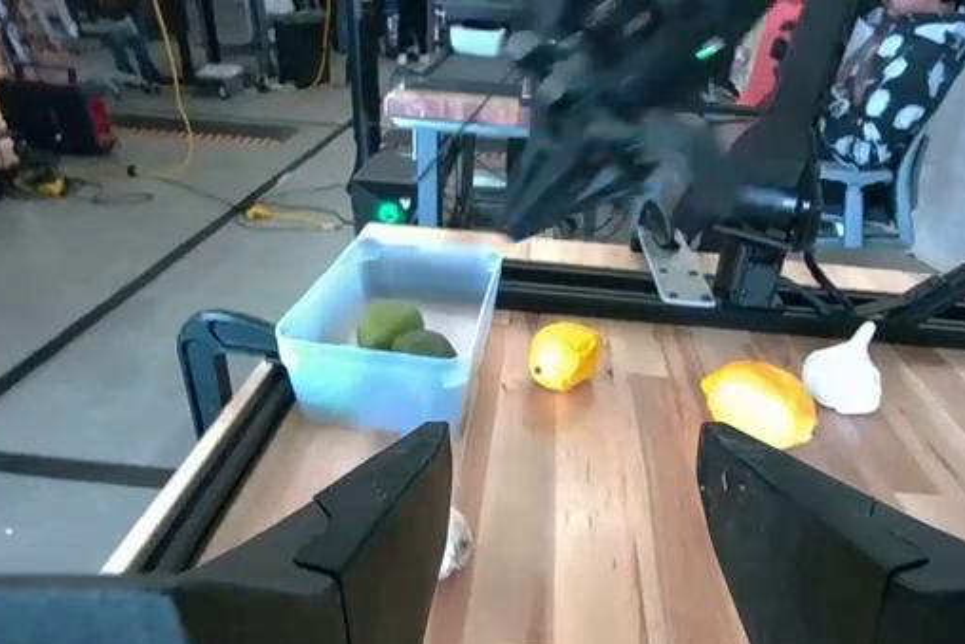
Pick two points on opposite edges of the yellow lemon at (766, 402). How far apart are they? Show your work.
Physical size ~ 7.5 cm
Opposite edges: (710, 376), (815, 425)
Size in pixels = sqrt((815 - 710)**2 + (425 - 376)**2) = 116 px
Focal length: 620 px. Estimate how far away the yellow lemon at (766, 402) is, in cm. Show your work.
Depth = focal length * physical size / size in pixels = 620 * 7.5 / 116 = 40.1 cm
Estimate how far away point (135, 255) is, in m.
2.535
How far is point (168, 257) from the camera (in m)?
2.552
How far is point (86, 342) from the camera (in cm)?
198.4
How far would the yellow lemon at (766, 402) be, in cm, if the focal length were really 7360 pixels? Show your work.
Depth = focal length * physical size / size in pixels = 7360 * 7.5 / 116 = 475.9 cm
